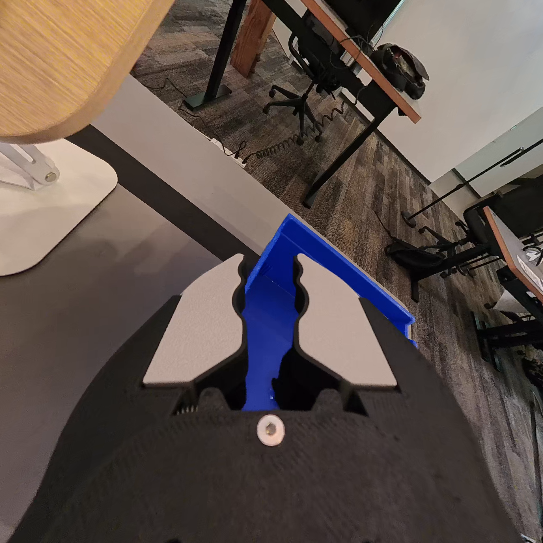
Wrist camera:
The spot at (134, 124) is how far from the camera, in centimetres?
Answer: 33
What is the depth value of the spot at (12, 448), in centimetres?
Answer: 15
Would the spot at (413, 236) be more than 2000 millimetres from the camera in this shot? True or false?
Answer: True.
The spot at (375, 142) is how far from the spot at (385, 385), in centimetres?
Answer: 427
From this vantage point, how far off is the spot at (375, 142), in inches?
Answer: 137
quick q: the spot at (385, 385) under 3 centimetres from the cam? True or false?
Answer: False.
